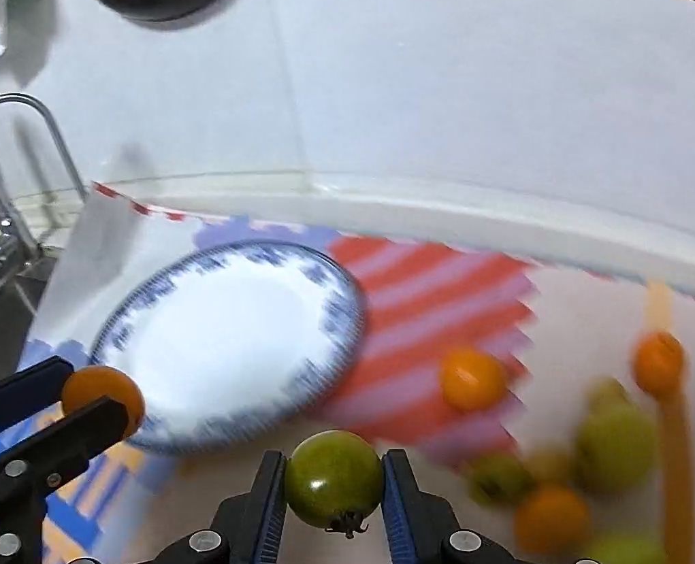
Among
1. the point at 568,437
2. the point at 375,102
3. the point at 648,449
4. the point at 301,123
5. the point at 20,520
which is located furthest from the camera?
the point at 301,123

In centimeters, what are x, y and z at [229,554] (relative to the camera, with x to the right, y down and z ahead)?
(-2.3, 5.3, 6.7)

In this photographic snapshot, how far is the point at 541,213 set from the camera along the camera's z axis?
1.013ft

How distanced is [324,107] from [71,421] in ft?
0.99

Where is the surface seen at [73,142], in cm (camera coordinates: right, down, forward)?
(-36.9, -20.9, 46.8)

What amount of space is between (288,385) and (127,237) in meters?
0.29

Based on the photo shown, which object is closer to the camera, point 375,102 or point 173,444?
point 173,444

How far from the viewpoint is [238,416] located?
23.4 centimetres

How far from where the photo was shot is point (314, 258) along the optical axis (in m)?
0.35

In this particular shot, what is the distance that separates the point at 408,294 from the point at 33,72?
0.58 m

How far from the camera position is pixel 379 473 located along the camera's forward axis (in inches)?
4.10

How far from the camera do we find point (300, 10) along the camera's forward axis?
0.920 ft

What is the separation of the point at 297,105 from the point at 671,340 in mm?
334

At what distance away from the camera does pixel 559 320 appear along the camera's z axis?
0.907ft

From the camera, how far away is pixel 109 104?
406 mm

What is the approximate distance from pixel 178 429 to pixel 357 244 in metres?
0.21

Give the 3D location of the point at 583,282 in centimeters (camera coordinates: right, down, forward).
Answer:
(18.6, -0.6, 29.5)

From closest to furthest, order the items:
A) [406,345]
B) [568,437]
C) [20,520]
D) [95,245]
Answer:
1. [20,520]
2. [568,437]
3. [406,345]
4. [95,245]

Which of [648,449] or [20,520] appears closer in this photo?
[20,520]

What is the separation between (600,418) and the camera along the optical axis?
0.562 feet

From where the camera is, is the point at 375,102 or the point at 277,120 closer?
the point at 375,102

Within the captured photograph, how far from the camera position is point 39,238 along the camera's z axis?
0.57 metres
